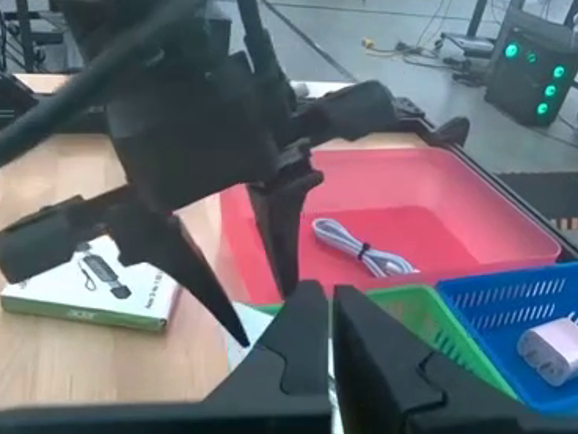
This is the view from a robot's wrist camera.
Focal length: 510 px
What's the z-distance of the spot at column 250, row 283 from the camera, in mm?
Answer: 425 mm
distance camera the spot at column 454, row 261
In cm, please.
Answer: 49.5 cm
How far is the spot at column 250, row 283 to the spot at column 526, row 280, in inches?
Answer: 8.9 in
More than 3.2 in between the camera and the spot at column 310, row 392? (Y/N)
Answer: N
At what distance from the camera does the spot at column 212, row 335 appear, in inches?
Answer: 14.8 in
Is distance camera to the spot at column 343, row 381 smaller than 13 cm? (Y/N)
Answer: Y
